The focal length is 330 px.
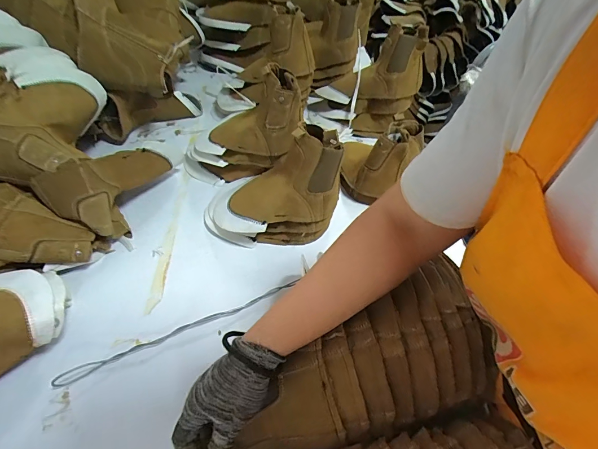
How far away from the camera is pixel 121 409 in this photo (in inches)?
17.23

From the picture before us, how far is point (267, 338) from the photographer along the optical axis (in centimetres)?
34.1

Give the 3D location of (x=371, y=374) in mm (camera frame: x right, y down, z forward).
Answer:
(75, 155, 342)

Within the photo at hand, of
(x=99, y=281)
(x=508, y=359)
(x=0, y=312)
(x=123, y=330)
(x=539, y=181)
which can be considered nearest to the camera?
(x=539, y=181)

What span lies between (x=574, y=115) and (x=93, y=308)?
2.015 ft

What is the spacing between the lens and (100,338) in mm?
487

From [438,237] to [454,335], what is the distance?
11.0cm

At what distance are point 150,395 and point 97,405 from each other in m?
0.066

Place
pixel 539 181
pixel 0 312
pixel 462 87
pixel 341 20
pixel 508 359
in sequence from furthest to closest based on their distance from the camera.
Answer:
pixel 462 87
pixel 341 20
pixel 0 312
pixel 508 359
pixel 539 181

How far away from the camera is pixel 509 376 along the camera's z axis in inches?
10.90

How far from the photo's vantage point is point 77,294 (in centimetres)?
53.6

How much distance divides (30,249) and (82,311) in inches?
4.73

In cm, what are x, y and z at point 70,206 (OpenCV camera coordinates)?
(-37.1, -3.0, 53.7)

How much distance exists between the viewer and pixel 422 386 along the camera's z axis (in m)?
0.347

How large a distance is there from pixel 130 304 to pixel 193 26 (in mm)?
798

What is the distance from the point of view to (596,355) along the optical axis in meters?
0.179

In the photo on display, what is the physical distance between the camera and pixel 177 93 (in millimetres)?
861

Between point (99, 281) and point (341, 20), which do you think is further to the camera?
point (341, 20)

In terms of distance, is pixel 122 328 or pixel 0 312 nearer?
pixel 0 312

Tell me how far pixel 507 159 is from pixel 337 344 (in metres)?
0.243

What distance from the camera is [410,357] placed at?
0.347 metres

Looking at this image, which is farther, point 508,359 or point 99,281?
point 99,281

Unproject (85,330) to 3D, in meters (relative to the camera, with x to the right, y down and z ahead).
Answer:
(-0.319, 0.158, 0.495)
